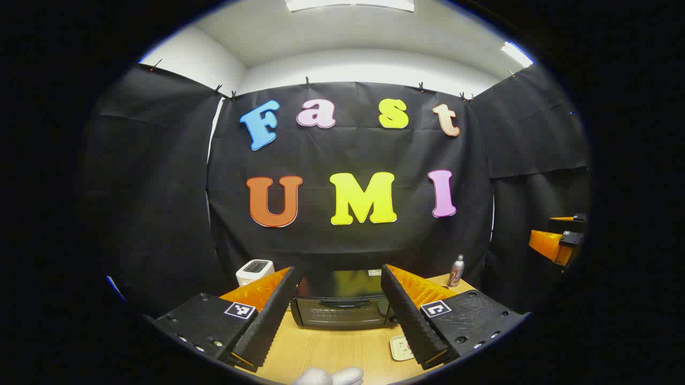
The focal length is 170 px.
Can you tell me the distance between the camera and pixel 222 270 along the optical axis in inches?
29.83

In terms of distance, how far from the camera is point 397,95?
2.967 ft

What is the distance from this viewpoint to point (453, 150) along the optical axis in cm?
84.8

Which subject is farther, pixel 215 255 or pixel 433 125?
pixel 433 125

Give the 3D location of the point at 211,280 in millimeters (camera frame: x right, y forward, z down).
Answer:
(-734, 637, 536)

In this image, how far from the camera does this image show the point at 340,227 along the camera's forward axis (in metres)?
0.851

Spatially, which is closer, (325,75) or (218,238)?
(218,238)

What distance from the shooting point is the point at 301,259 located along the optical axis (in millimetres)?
820

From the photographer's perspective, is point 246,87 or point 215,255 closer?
point 215,255

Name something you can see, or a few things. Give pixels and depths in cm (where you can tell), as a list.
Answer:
- white toaster (255, 271): 56.7 cm
- black electric oven (340, 307): 38.2 cm
- wooden table (332, 350)
- tray (400, 347)

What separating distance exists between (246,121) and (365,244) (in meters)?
1.093

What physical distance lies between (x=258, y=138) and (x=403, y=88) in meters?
1.041

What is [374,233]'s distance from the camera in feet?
2.768

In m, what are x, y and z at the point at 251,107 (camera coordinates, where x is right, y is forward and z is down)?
(-0.597, 0.872, -0.678)

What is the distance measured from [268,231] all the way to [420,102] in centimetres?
130.9

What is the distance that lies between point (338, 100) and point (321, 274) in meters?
1.053

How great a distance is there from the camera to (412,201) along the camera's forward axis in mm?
852

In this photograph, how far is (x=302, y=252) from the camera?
82.5 centimetres
